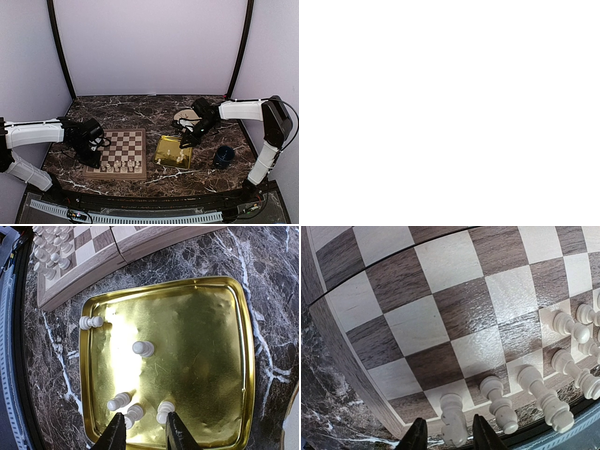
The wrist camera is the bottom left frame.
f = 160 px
<question>Can you tell if the tray at (247,366) is more than 300 mm away from the camera?
A. Yes B. No</question>
<answer>B</answer>
<question>depth check: point (98,283) vs point (181,365), which is farther
A. point (181,365) B. point (98,283)</question>
<answer>B</answer>
<question>Which one is closer up, point (229,413) or point (74,292)?
A. point (74,292) B. point (229,413)</question>
<answer>B</answer>
<question>How much farther off is point (104,389) than point (203,421)?
A. 35 mm B. 18 mm</question>
<answer>A</answer>
<question>Report the point-to-point distance between point (104,389) and the tray at (247,366).
A. 315 mm B. 666 mm C. 149 mm D. 71 mm</question>
<answer>C</answer>
<question>Can you measure point (98,283) to point (181,365)?
A. 265 mm B. 144 mm C. 78 mm</question>
<answer>B</answer>
<question>Depth reading at point (30,409)?
A. 23 mm B. 211 mm C. 100 mm D. 47 mm</question>
<answer>B</answer>
<question>Measure point (30,409) to point (203,421), straight line.
A. 273 mm B. 384 mm</question>
<answer>A</answer>
